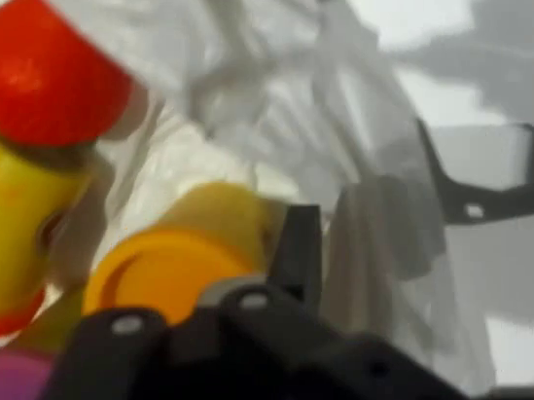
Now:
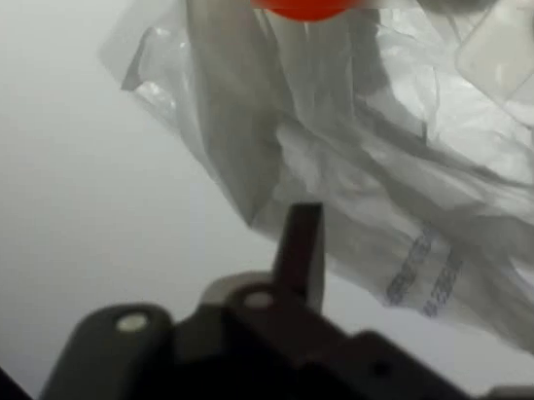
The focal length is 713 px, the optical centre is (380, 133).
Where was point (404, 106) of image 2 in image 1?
out of view
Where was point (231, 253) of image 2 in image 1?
out of view
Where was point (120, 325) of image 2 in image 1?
on the gripper
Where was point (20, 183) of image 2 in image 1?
out of view
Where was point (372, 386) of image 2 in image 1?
on the gripper
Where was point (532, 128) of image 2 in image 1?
out of view
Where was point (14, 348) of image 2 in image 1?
out of view
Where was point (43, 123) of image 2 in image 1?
out of view
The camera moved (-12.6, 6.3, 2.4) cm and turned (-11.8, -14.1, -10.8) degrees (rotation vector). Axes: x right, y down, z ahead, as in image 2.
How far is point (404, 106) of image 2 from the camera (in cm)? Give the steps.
In image 1: out of view, so can't triangulate
Estimated depth ≈ 32.2 cm
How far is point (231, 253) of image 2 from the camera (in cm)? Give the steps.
In image 1: out of view, so can't triangulate
Estimated depth ≈ 42.9 cm
